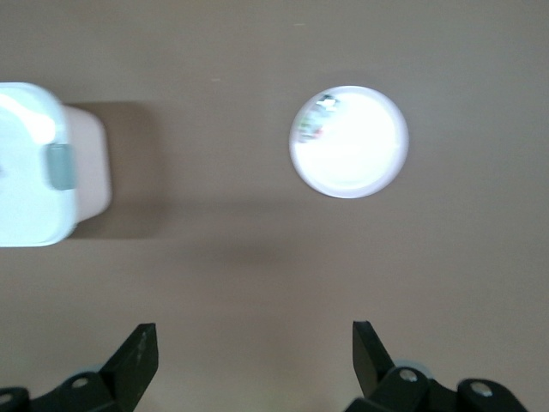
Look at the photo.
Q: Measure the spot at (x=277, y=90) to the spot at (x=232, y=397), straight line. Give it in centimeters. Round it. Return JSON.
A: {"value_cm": 61}
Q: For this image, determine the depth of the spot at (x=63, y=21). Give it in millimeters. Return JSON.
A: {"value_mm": 591}
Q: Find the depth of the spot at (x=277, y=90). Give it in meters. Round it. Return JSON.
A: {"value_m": 0.57}
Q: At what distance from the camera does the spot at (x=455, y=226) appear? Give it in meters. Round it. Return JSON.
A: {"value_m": 0.57}
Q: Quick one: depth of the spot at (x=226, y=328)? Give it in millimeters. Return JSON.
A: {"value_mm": 651}
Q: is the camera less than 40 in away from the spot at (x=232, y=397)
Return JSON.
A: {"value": true}
